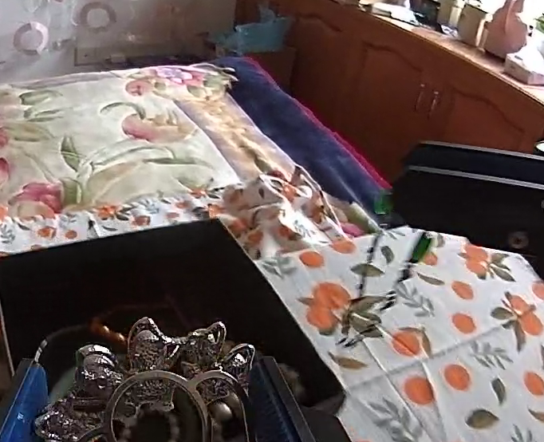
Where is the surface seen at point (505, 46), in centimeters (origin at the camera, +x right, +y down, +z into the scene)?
(78.8, -55.5, 140.4)

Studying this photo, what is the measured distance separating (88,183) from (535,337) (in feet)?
2.440

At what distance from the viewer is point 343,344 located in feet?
0.972

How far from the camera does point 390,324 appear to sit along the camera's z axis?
0.320 meters

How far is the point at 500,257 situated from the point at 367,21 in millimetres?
1386

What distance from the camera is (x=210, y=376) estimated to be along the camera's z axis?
12.0cm

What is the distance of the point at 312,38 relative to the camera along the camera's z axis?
183.5 centimetres

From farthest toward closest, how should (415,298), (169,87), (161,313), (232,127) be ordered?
1. (169,87)
2. (232,127)
3. (415,298)
4. (161,313)

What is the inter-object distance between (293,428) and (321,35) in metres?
1.863

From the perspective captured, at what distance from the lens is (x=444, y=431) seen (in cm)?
25.8

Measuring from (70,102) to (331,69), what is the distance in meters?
1.042

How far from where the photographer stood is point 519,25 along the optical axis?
4.497 feet

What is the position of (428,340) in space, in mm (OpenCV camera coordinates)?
(109, 77, 315)

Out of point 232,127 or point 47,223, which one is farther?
point 232,127

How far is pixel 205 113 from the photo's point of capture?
1.165 m

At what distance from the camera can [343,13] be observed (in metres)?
1.672

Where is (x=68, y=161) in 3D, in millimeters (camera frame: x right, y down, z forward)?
(-385, -118, 881)

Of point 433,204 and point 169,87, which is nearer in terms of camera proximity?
point 433,204

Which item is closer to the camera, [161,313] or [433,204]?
[433,204]

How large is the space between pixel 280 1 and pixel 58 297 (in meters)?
1.946

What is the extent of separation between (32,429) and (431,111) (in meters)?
1.539

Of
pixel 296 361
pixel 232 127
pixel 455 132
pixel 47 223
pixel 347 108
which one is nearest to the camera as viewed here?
pixel 296 361

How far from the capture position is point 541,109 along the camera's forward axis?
115.9 cm
